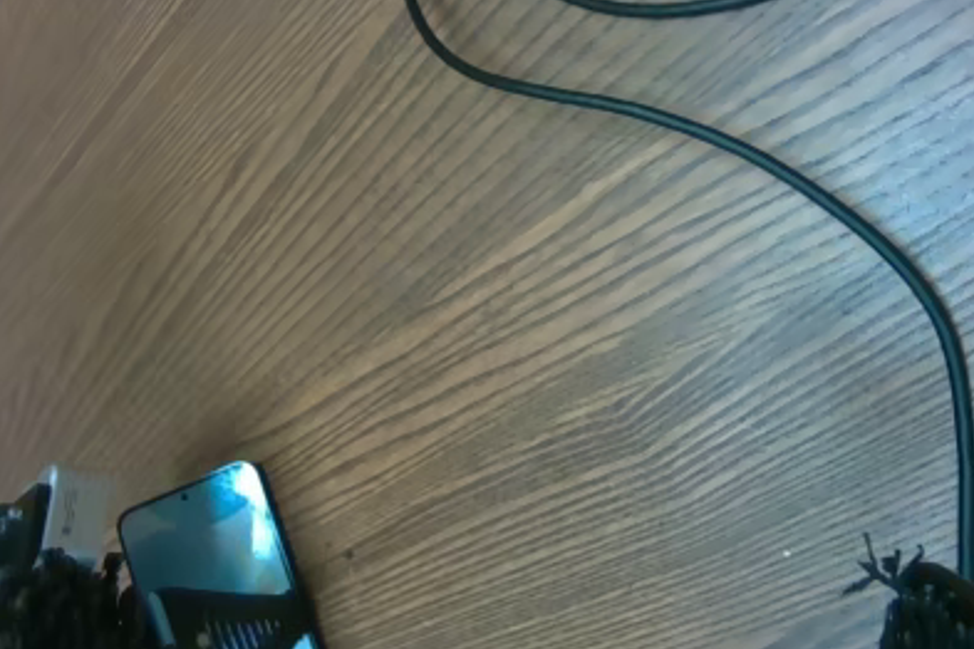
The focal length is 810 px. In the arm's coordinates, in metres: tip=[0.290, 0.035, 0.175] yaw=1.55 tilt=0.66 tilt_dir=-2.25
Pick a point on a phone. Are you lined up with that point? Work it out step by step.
Phone: at (211, 568)
Where the gripper would land, going straight down: (814, 400)
Offset right in the picture ≈ -0.260 m
Offset up in the picture ≈ -0.100 m
Picture right, in the arm's axes = (cos(yaw), sin(yaw)) = (cos(1.55), sin(1.55)) = (0.021, 1.000)
Picture up, in the arm's axes = (-sin(yaw), cos(yaw)) = (-1.000, 0.021)
Move = offset right × picture right + offset up × picture up = -0.260 × (0.021, 1.000) + (-0.100) × (-1.000, 0.021) = (0.095, -0.262) m
New position = tip + move = (0.290, 0.035) + (0.095, -0.262) = (0.385, -0.227) m
Distance to move = √(0.095² + (-0.262)²) = 0.279 m
Lined up (within 0.02 m)? 0.279 ≥ 0.02, so no
